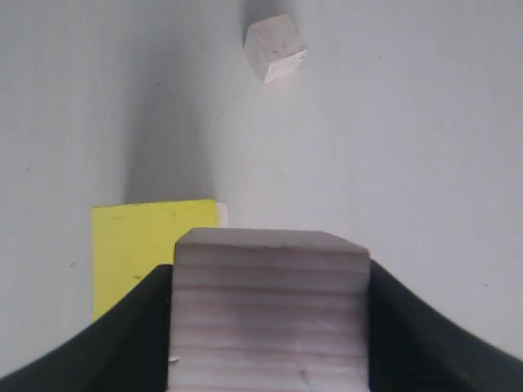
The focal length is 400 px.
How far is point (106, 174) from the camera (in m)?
0.34
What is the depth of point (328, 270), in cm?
9.8
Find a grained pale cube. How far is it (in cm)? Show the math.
Pixel: (274, 48)
Edge pixels: (261, 21), (287, 73)
Span in the image = √((287 - 261)² + (73 - 21)²) = 58 px
Actual span ≈ 5.2 cm
Distance from the camera = focal length × actual span / span in the image = 400 × 5.2 / 58 = 35.9 cm
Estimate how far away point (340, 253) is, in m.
0.10
